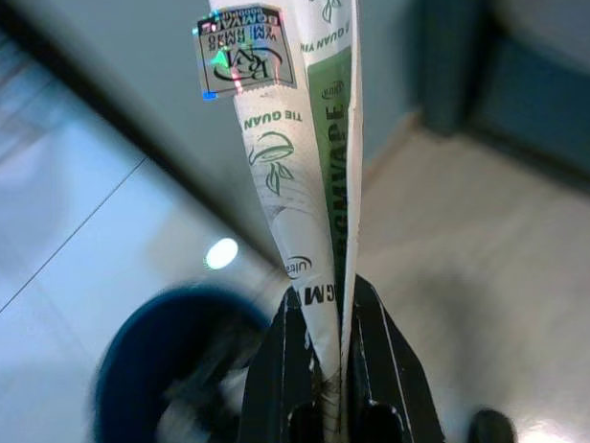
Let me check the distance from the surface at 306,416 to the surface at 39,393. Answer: Approximately 104.4 centimetres
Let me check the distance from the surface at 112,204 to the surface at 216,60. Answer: Approximately 104.8 centimetres
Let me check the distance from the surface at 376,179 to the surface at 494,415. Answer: Approximately 46.7 centimetres
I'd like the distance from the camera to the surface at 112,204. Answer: Approximately 104.0 centimetres
